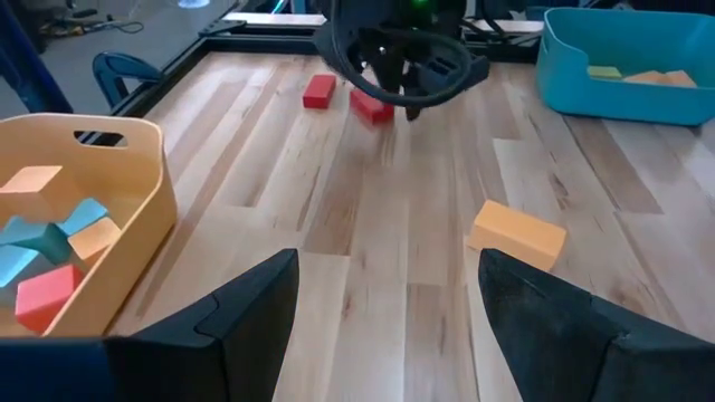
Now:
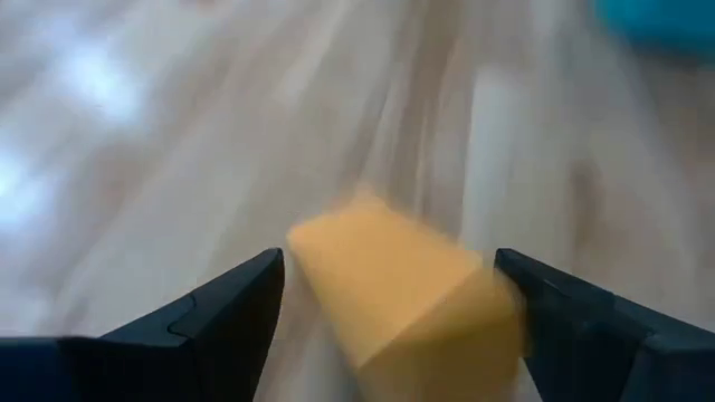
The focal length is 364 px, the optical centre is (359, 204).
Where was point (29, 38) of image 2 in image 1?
[254, 148]
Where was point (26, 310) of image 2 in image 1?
[344, 259]
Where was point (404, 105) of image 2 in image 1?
[463, 160]
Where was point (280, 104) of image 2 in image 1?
[403, 166]
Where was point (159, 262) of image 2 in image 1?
[387, 236]
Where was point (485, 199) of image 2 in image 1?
[515, 196]
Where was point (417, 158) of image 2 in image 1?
[478, 182]
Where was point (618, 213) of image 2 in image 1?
[574, 194]
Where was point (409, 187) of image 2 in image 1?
[480, 195]
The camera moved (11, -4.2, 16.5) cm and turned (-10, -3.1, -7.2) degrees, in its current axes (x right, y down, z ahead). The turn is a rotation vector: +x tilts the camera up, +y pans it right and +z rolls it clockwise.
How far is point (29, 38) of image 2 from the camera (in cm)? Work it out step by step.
In image 1: (254, 148)
Lens distortion: small
With the camera's turn undone = (254, 148) rotated by (10, 3.1, 7.2) degrees = (283, 70)
Shift in x = 283 - 29 = 254 px
Pixels from centre = 283 - 359 = -76 px
Depth = (focal length * move right - pixels from centre * move ahead) / shift = (364 * 11 - (-76) * 16.5) / 254 = (4004 - (-1254)) / 254 = 5258 / 254 = 20.7 cm
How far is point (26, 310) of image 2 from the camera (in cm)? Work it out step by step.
In image 1: (344, 259)
Lens distortion: small
With the camera's turn undone = (344, 259) rotated by (10, 3.1, 7.2) degrees = (361, 194)
Shift in x = 361 - 26 = 335 px
Pixels from centre = 361 - 359 = 2 px
Depth = (focal length * move right - pixels from centre * move ahead) / shift = (364 * 11 - 2 * 16.5) / 335 = (4004 - 33) / 335 = 3971 / 335 = 11.9 cm
